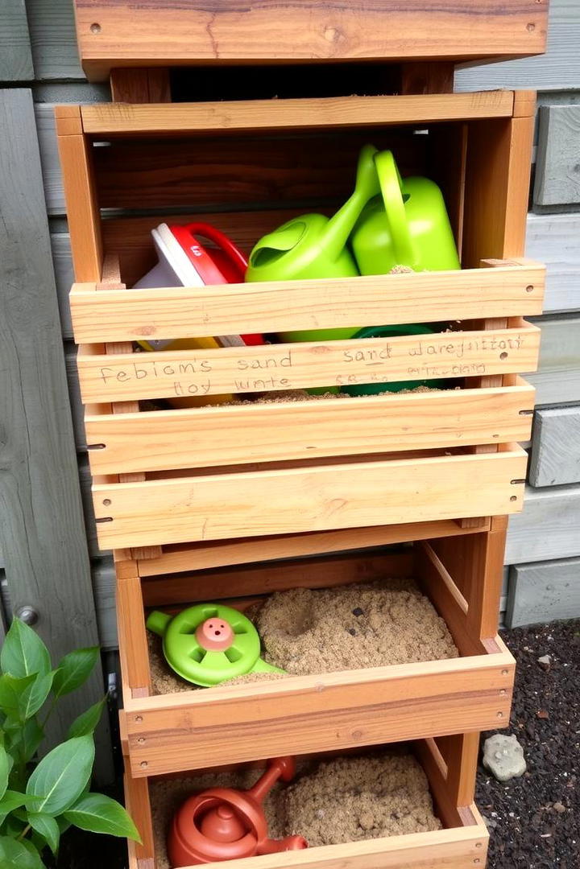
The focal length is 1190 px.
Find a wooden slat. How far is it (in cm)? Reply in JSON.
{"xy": [307, 304], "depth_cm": 116.4}
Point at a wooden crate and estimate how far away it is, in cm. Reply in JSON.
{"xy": [301, 435], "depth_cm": 120.7}
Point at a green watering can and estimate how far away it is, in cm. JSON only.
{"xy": [316, 246], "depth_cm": 122.9}
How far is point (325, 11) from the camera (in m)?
1.10
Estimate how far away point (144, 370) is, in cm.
116.3
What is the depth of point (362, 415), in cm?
121.1
